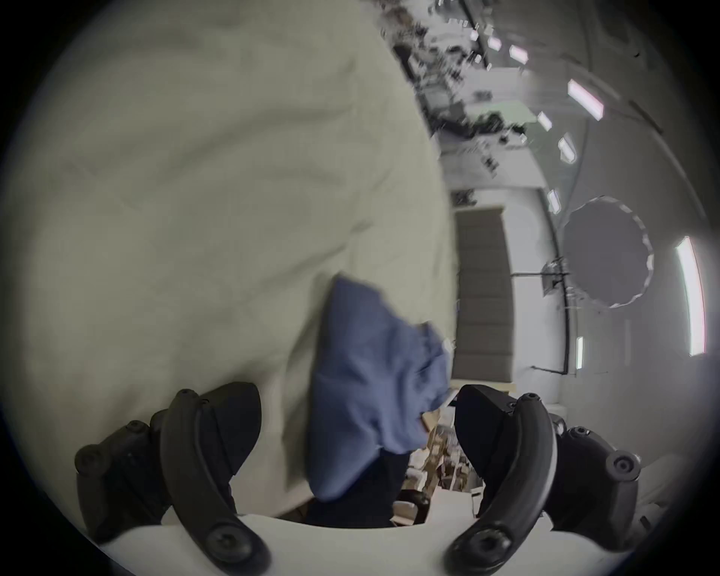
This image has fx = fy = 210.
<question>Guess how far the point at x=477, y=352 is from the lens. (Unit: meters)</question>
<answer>That's 0.997 m.</answer>
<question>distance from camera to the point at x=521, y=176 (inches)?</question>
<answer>Roughly 78.6 in.</answer>
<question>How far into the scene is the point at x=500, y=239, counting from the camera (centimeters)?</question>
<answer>Its depth is about 107.4 cm.</answer>
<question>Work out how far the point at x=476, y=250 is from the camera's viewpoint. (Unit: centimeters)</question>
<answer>Approximately 114.1 cm.</answer>
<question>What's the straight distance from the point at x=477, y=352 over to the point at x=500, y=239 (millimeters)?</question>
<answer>approx 671 mm</answer>
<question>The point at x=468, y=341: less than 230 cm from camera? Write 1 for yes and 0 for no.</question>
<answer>1</answer>
